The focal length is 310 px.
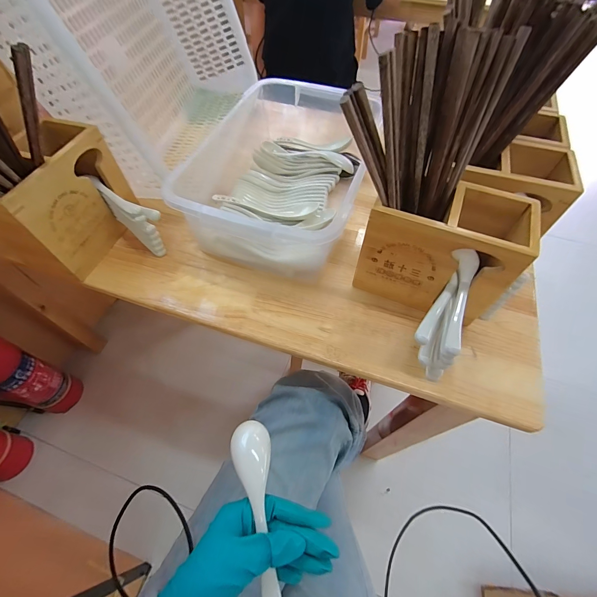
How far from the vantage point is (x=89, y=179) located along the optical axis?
427mm

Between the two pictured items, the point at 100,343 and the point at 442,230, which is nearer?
the point at 442,230

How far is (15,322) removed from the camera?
87.2 cm

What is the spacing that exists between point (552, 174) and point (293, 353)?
1.380 ft

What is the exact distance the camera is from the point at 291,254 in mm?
440

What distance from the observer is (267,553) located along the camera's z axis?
0.873 ft

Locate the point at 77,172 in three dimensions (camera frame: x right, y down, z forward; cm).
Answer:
(-30.0, -17.2, 41.8)

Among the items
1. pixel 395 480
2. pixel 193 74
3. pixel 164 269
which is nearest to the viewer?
pixel 164 269

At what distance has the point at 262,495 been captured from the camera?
0.295m

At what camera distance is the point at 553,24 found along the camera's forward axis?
0.296 meters

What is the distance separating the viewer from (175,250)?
494 millimetres

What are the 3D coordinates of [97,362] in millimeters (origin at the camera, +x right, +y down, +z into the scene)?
(-723, 229, 1105)

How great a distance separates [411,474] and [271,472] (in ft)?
2.426

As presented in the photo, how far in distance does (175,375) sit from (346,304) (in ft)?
3.244

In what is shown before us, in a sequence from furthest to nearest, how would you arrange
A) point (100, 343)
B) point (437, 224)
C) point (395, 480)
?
point (100, 343)
point (395, 480)
point (437, 224)

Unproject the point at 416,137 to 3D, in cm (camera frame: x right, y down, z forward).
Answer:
(12.3, -16.7, 31.8)

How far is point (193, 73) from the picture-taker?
2.371 feet

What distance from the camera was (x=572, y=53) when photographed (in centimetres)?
31.4

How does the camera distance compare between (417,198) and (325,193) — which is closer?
(417,198)

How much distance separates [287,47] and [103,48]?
91.5 centimetres

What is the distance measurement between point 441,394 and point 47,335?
1167mm

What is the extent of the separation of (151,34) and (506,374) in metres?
0.874

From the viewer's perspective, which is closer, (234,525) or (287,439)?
(234,525)
